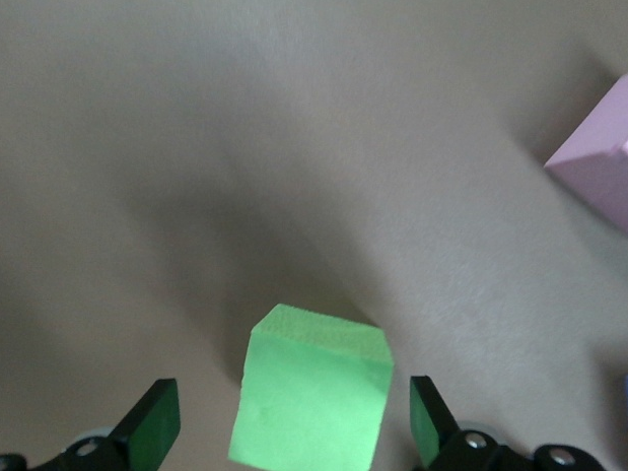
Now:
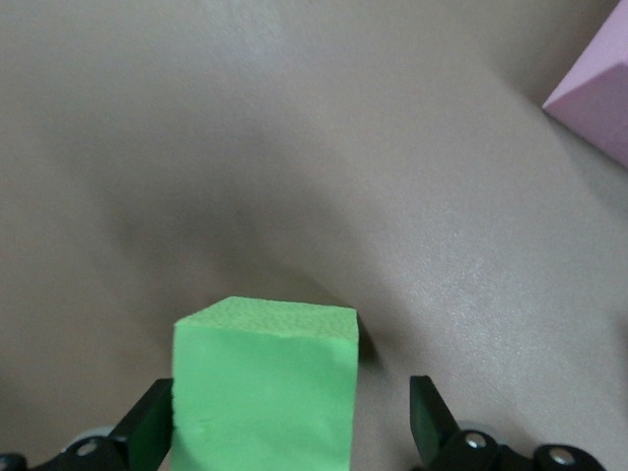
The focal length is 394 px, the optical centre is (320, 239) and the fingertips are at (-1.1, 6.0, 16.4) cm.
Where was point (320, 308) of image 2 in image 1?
[353, 325]
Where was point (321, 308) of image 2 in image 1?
[354, 325]
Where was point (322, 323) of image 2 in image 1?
[361, 342]
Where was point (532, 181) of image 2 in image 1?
[530, 226]
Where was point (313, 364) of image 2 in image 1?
[355, 377]
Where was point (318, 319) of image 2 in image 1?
[356, 337]
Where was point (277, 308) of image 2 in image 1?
[320, 321]
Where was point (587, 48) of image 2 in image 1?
[582, 123]
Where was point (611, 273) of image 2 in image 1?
[589, 308]
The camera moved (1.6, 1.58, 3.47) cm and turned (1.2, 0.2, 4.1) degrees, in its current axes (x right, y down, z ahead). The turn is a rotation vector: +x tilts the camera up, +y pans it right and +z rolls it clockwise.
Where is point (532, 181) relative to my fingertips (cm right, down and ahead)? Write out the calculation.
Match in image 1: (530, 226)
Lens distortion: small
With the camera's turn undone = (530, 226) rotated by (-1.2, -0.2, -4.1) degrees = (527, 219)
Parallax in y = 219 − 181 = 38 px
Pixels from centre = 219 − 239 = -20 px
Depth = (focal length × move down − pixels from centre × move ahead) ÷ parallax = (394 × 1.58 − (-20) × 3.47) ÷ 38 = (622.52 − (-69.4)) ÷ 38 = 691.92 ÷ 38 = 18.2 cm
Right of the camera = (x − centre x) × depth ÷ focal length = (532 − 320) × 18.2 ÷ 394 = 9.8 cm
Down from the camera = (y − centre y) × depth ÷ focal length = (181 − 239) × 18.2 ÷ 394 = -2.7 cm
Offset = (right, down, depth) − fingertips = (9.8, -2.7, 18.2) − (-1.1, 6.0, 16.4) = (10.9, -8.7, 1.8) cm
Is that point where the fingertips would close? no
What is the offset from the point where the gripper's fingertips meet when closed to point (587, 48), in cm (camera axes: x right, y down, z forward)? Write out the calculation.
Match in image 1: (582, 123)
Lens distortion: small
With the camera's turn undone = (582, 123) rotated by (-1.2, -0.2, -4.1) degrees = (570, 114)
Parallax in y = 114 − 48 = 66 px
Pixels from centre = 114 − 239 = -125 px
Depth = (focal length × move down − pixels from centre × move ahead) ÷ parallax = (394 × 1.58 − (-125) × 3.47) ÷ 66 = (622.52 − (-433.75)) ÷ 66 = 1056.27 ÷ 66 = 16.0 cm
Right of the camera ≈ 11.0 cm
Down from the camera ≈ -7.9 cm
Offset = (right, down, depth) − fingertips = (11.0, -7.9, 16.0) − (-1.1, 6.0, 16.4) = (12.1, -13.9, -0.4) cm
Is that point where the fingertips would close? no
